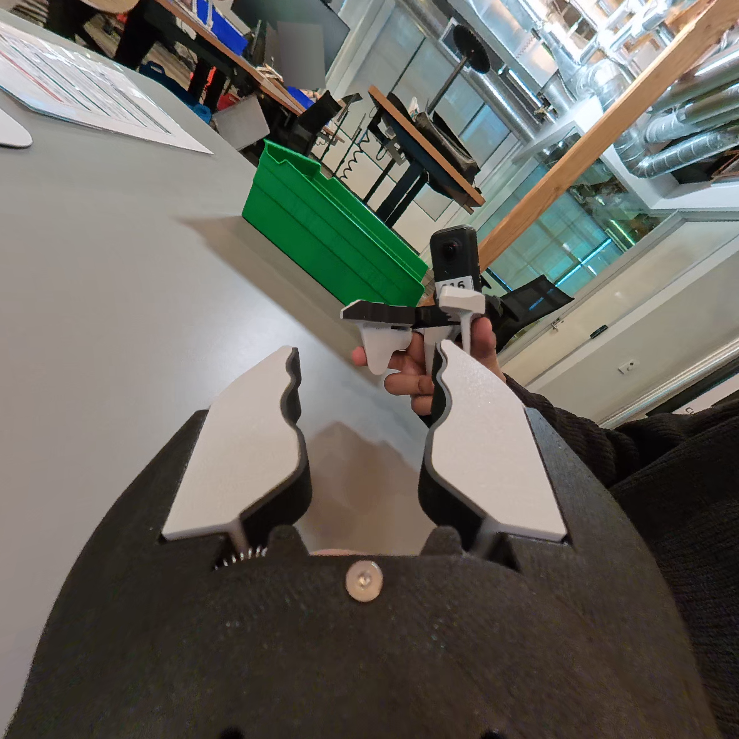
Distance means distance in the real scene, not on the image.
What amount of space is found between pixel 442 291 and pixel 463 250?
0.460 ft

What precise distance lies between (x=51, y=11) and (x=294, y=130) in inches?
68.61

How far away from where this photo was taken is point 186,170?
1.415ft

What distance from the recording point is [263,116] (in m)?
2.627

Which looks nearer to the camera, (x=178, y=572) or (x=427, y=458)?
(x=178, y=572)

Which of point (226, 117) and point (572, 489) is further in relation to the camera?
point (226, 117)

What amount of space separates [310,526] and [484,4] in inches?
228.17

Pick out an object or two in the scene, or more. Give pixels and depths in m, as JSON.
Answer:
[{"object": "green bin", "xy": [320, 228], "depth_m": 0.424}, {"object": "grey tabletop", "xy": [120, 280], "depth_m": 0.230}]

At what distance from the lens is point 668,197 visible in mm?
3319

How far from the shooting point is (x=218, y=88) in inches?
101.08

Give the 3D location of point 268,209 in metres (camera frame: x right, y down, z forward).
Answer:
(-0.140, -0.222, 0.431)

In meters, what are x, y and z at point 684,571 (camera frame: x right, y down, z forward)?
(0.236, 0.151, 0.232)

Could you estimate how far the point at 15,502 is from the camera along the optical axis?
12.3 cm

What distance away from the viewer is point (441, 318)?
0.284 m

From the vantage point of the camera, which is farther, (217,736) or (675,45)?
(675,45)

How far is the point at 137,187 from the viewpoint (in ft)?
1.063

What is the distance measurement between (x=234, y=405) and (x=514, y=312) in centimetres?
232.9

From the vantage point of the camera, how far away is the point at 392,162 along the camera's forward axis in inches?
112.62
